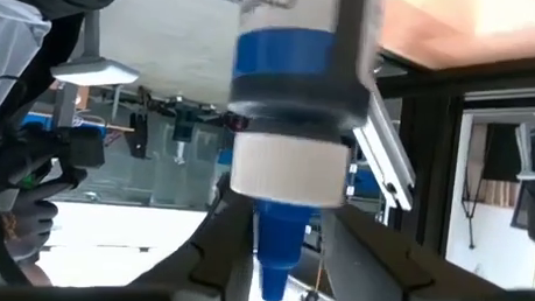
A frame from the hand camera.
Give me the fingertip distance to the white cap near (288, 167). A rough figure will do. roughly 4 cm
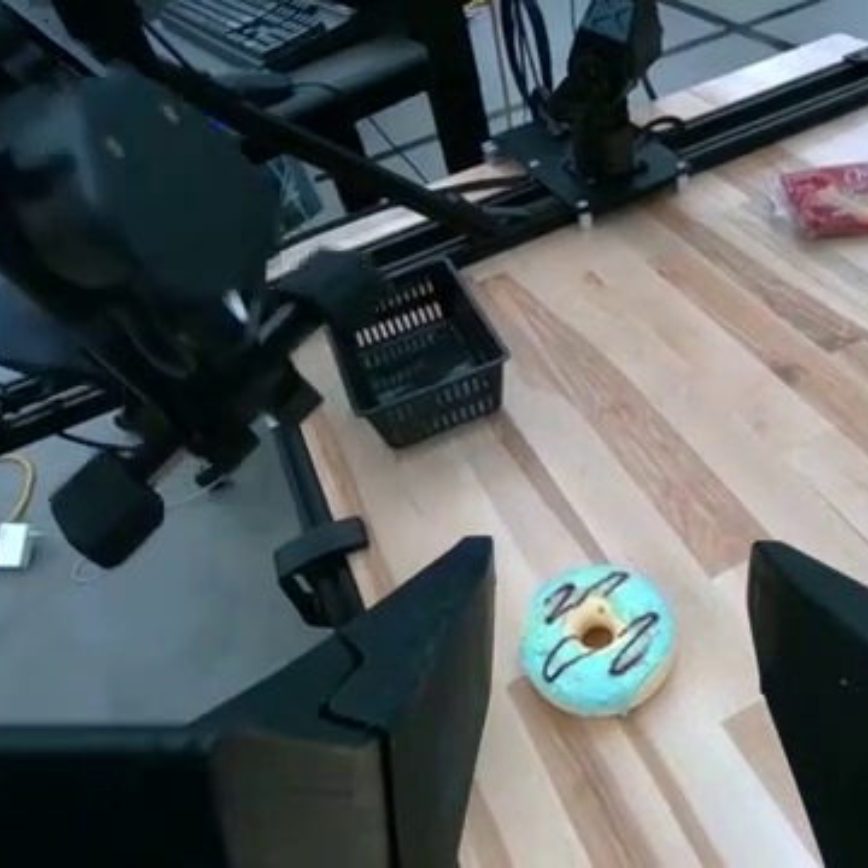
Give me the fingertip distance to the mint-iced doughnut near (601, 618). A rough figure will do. roughly 31 cm
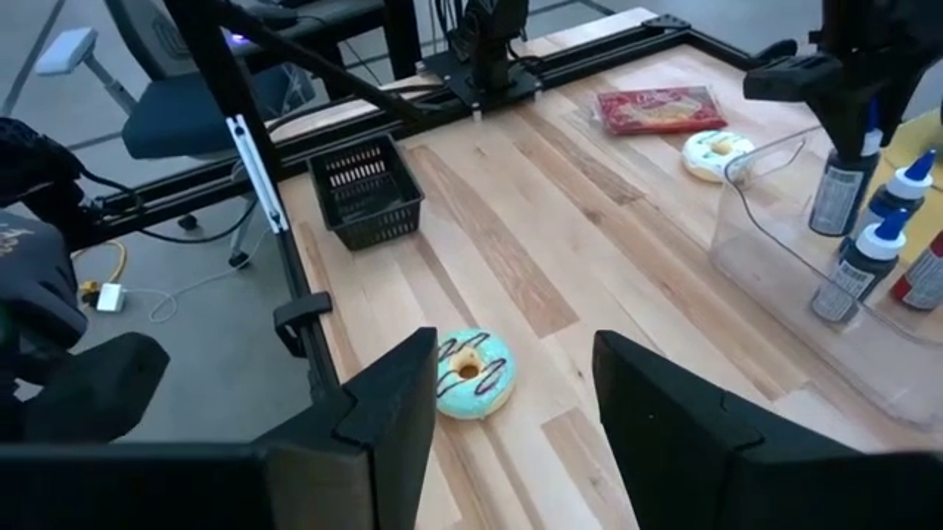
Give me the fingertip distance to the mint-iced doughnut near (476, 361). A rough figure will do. roughly 31 cm
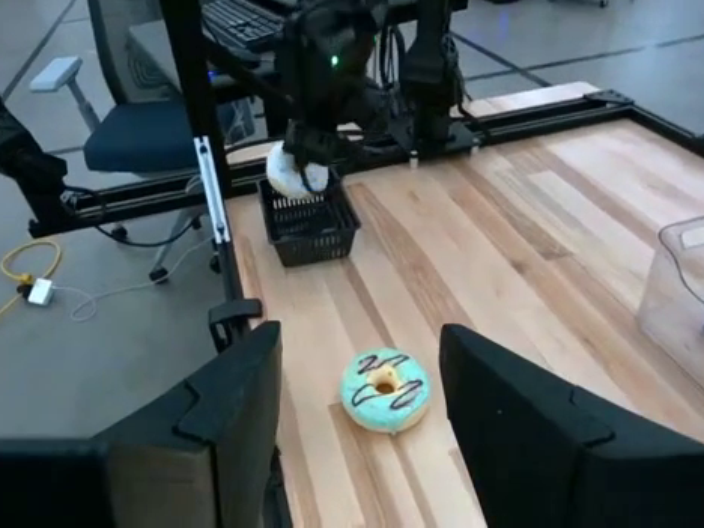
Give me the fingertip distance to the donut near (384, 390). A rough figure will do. roughly 37 cm
